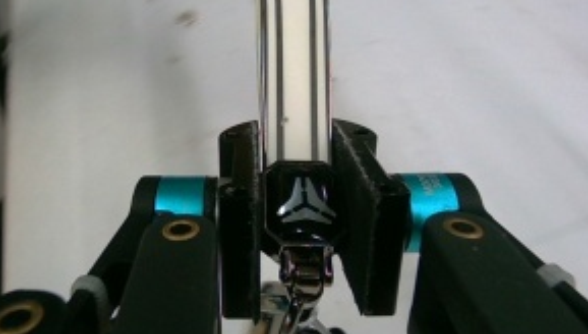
**Who's closer to the camera, the point at 340,74 or the point at 517,180?**
The point at 517,180.

**Of the two, the point at 224,125 and the point at 477,253, which is closest to the camera?**
The point at 477,253.

**Which is further off, the point at 397,188 or the point at 60,15?**
The point at 60,15.

**What's the as-the-crow-flies distance from the point at 60,15 to the point at 477,253?**
46.1 cm.

**how about the point at 25,33, is it farther than 20 cm from the camera
True or false?**
True.

**What's the 3D distance the point at 25,33 to the point at 517,180?**
43.8 cm.

